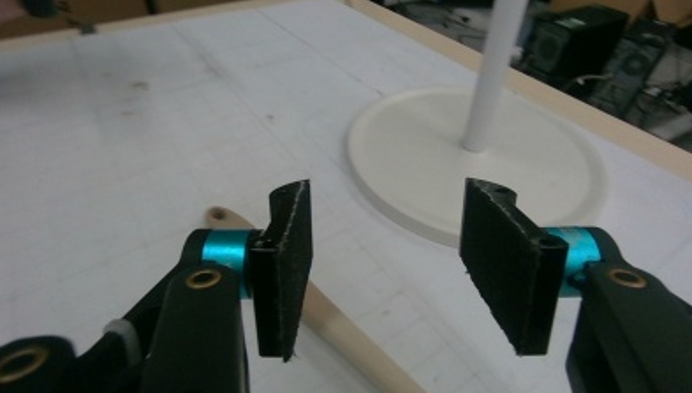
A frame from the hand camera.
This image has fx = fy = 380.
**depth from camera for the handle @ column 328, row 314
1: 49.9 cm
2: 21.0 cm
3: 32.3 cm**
2

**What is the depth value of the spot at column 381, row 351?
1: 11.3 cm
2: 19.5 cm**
2

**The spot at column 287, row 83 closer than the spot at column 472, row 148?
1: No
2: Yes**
1

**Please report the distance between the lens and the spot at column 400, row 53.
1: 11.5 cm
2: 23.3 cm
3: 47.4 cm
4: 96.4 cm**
3

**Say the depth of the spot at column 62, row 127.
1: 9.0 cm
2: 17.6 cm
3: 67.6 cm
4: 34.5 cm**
4

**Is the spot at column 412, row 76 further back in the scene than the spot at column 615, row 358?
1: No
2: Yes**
2

